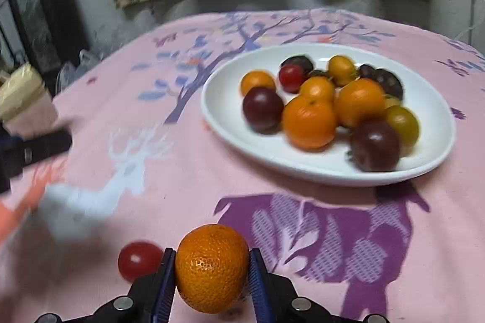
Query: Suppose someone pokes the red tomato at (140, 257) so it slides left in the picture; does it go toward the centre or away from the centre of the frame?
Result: Away from the centre
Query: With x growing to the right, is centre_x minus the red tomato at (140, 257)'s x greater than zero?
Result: Yes
